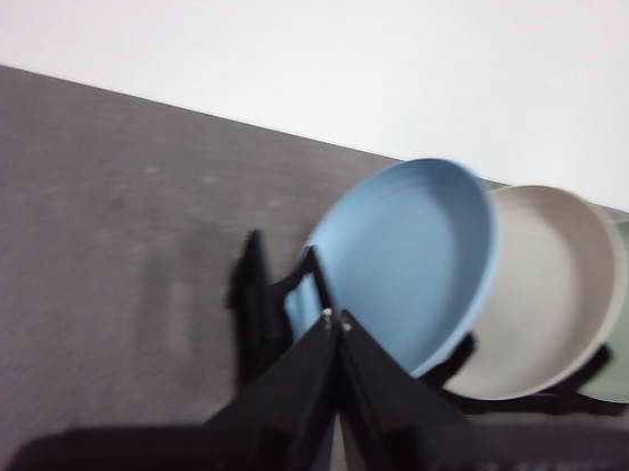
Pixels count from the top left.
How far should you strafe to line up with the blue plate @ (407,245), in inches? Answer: 2.3 inches to the right
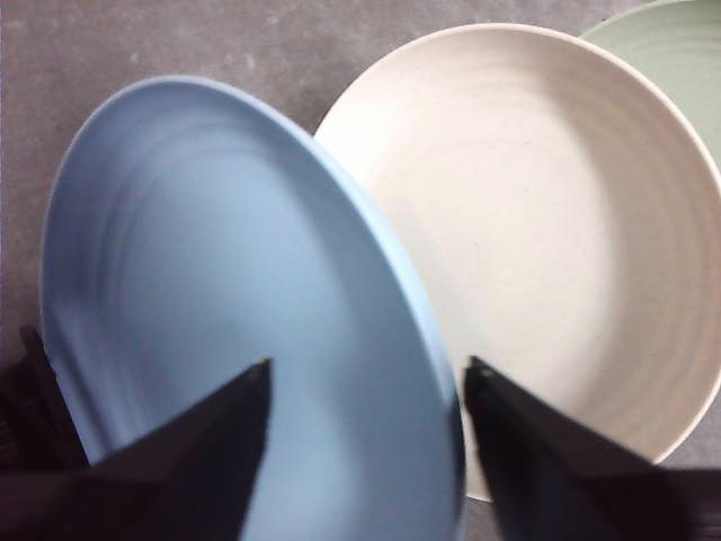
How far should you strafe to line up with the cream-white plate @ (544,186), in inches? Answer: 2.9 inches to the right
